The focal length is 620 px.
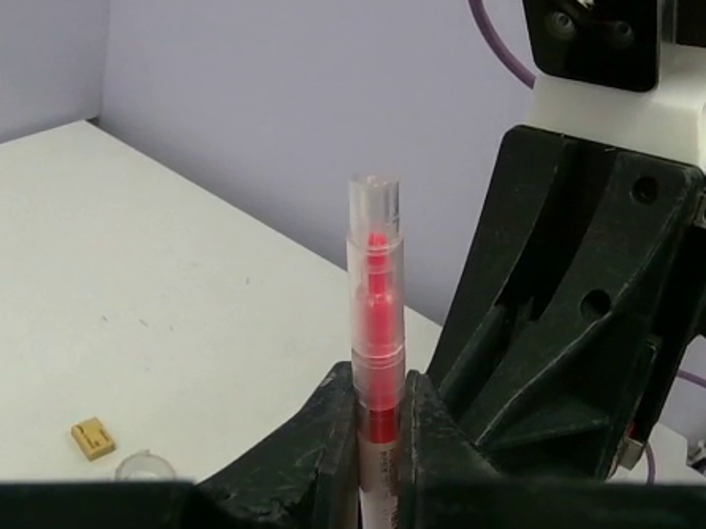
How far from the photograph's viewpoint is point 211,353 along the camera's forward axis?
665mm

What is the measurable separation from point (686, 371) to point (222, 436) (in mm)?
577

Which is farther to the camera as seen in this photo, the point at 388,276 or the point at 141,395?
the point at 141,395

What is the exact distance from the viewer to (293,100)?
0.837m

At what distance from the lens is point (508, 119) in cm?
72.9

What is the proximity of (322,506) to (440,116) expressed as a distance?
730 millimetres

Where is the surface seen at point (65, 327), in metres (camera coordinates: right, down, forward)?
(-0.281, 0.063, 0.632)

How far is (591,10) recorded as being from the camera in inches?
6.76

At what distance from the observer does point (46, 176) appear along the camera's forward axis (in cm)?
81.2

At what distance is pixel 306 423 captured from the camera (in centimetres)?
10.4

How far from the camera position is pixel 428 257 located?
33.37 inches

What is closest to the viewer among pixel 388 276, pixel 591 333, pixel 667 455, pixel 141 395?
pixel 388 276

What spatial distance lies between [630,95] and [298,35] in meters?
0.675

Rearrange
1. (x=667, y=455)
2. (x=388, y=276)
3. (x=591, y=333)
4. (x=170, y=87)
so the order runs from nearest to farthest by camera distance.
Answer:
(x=388, y=276) < (x=591, y=333) < (x=667, y=455) < (x=170, y=87)

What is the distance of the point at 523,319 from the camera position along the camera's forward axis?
0.611 ft

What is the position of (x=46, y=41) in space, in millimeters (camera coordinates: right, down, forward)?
(-378, -274, 826)

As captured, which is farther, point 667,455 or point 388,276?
point 667,455

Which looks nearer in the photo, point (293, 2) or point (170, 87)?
point (293, 2)

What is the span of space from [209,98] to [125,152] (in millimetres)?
143

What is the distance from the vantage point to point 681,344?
18.3 centimetres

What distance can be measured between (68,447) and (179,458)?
0.089 m

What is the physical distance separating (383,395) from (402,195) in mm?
717

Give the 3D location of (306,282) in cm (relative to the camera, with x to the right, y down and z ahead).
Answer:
(-5.9, 2.5, 81.6)
